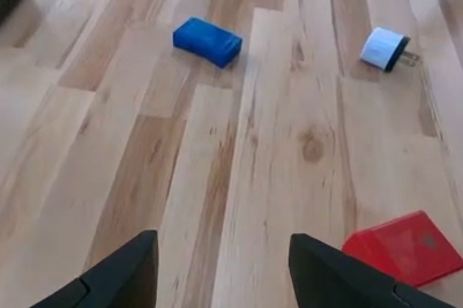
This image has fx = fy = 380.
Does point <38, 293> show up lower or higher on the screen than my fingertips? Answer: lower
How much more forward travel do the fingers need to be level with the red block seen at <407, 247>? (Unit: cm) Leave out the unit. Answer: 11.2
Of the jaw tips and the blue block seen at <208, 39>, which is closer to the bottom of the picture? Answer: the jaw tips
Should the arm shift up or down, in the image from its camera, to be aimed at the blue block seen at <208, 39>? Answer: up
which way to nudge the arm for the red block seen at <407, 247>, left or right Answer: right
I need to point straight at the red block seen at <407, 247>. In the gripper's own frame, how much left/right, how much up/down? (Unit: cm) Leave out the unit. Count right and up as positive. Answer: [12.6, -5.9]
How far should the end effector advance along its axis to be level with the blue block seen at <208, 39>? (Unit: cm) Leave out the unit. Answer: 29.5
